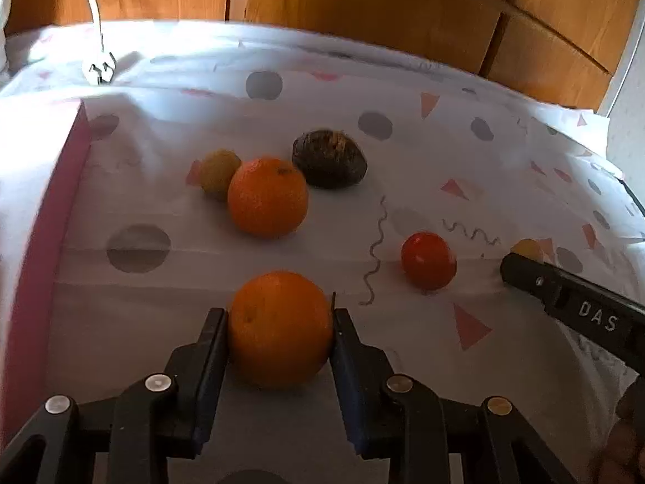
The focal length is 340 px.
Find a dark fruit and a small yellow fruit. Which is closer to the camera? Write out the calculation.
Dark fruit: at (330, 160), depth ≈ 19.6 cm
Small yellow fruit: at (219, 165), depth ≈ 17.3 cm
Depths: 17.3 < 19.6
Closer to the camera: small yellow fruit
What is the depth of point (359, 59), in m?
0.390
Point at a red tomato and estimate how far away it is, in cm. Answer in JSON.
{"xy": [425, 256], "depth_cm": 15.3}
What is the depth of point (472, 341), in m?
0.141
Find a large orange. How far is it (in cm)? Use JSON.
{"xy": [280, 318], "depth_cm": 9.9}
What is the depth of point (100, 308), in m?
0.123
